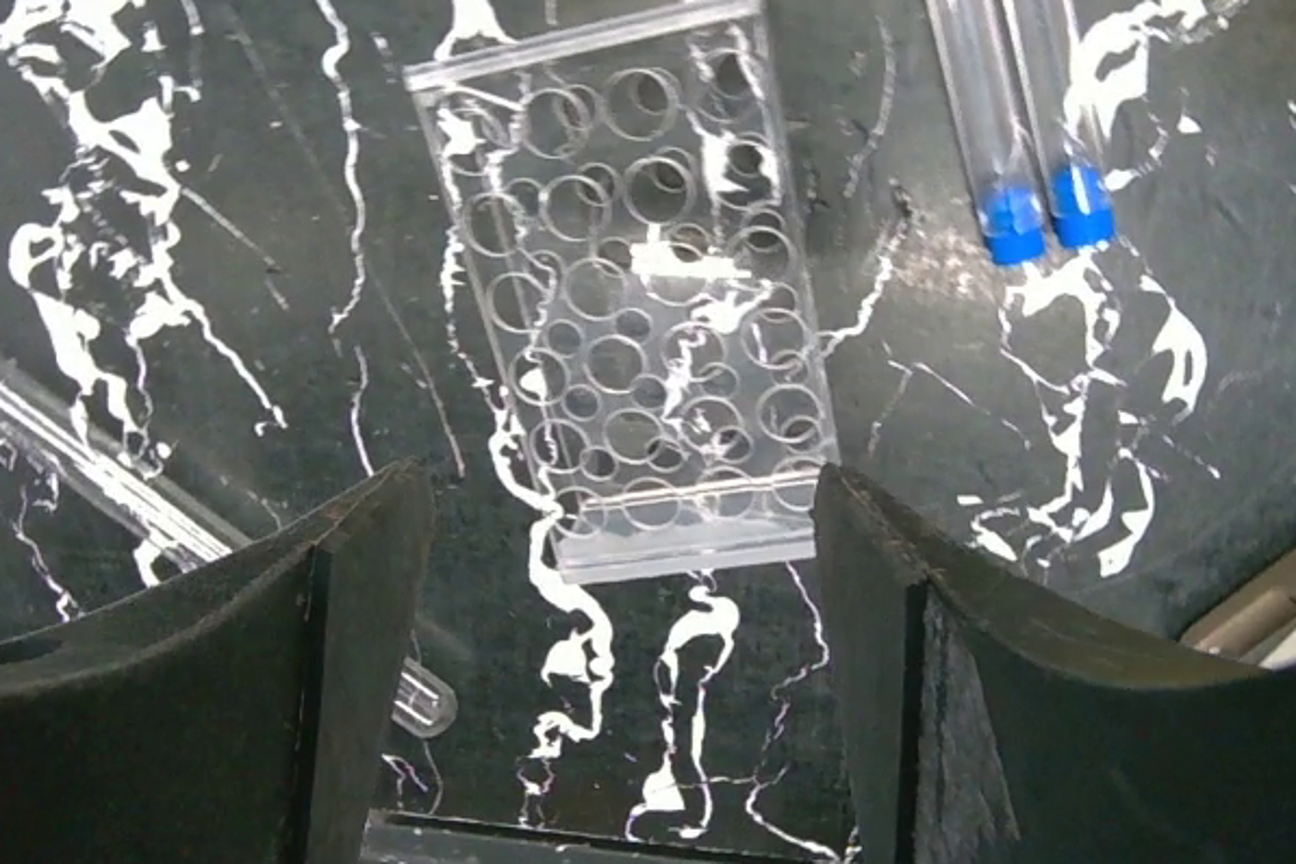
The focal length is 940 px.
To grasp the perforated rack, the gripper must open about 87 millimetres.
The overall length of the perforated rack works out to 134 millimetres.
